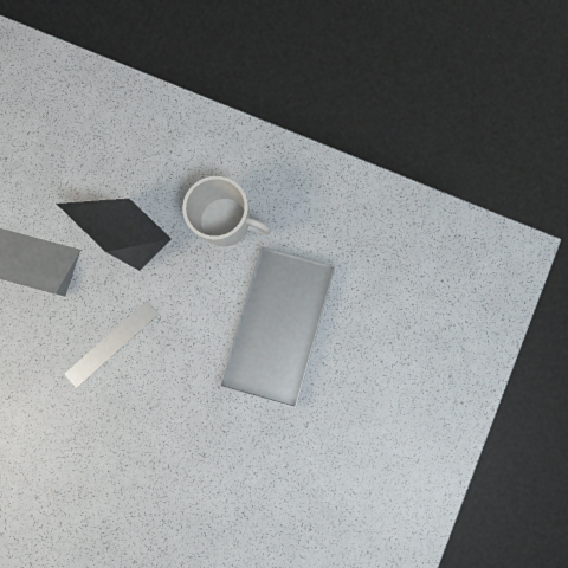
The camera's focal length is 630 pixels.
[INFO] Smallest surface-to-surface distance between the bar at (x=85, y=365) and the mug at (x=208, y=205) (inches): 5.2
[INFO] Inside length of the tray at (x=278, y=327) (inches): 8.7
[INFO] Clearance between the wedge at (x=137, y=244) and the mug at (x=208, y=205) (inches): 1.9
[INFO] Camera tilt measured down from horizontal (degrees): 81
